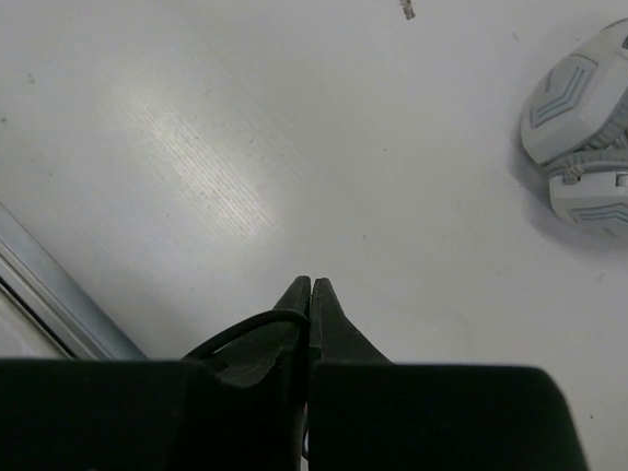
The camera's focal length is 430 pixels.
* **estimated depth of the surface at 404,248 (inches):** 14.8
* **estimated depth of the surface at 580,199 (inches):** 12.7
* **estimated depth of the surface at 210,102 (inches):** 14.6
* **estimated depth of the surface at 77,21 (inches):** 14.3
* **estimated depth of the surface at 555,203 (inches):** 13.5
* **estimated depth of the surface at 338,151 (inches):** 14.9
